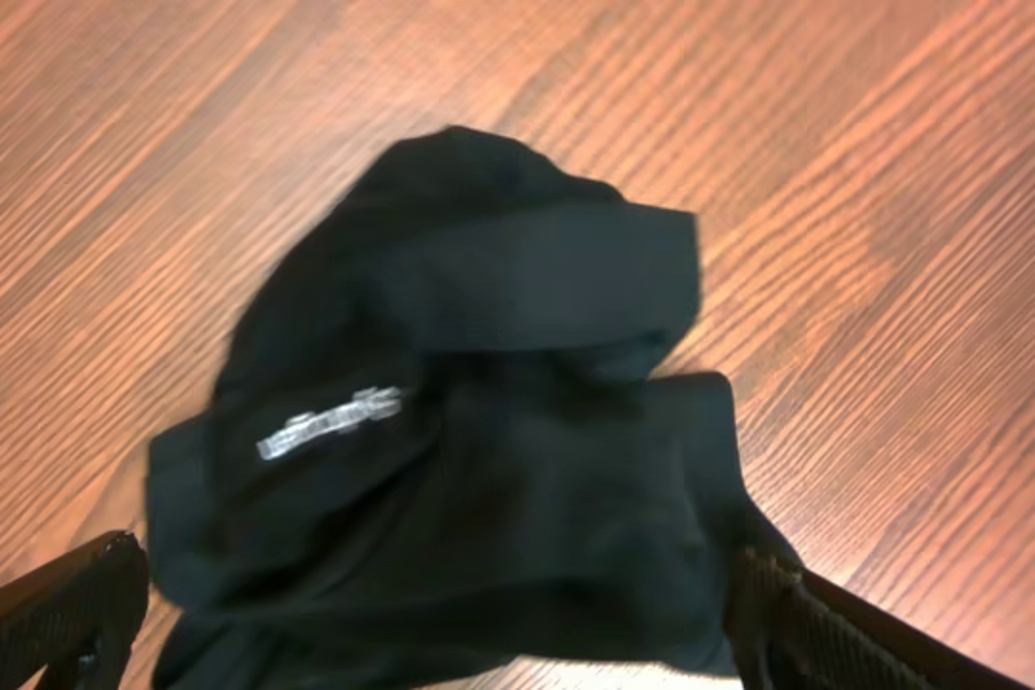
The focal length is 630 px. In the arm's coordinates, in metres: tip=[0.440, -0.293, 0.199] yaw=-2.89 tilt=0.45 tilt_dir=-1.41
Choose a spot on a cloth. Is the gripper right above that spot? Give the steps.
Cloth: at (449, 501)
Going straight down, the gripper lands at: (424, 443)
Error right in the image ≈ 0.009 m
Error up in the image ≈ -0.021 m
Image right, in the arm's axes = (cos(yaw), sin(yaw)) = (cos(-2.89), sin(-2.89)) = (-0.969, -0.249)
Image up, in the arm's axes = (-sin(yaw), cos(yaw)) = (0.249, -0.969)
Move = error right × image right + error up × image up = 0.009 × (-0.969, -0.249) + (-0.021) × (0.249, -0.969) = (-0.014, 0.018) m
Goal = tip + move = (0.440, -0.293) + (-0.014, 0.018) = (0.426, -0.275) m
Length of the move = √((-0.014)² + 0.018²) = 0.023 m
Lined up (within 0.02 m)? 0.023 ≥ 0.02, so no
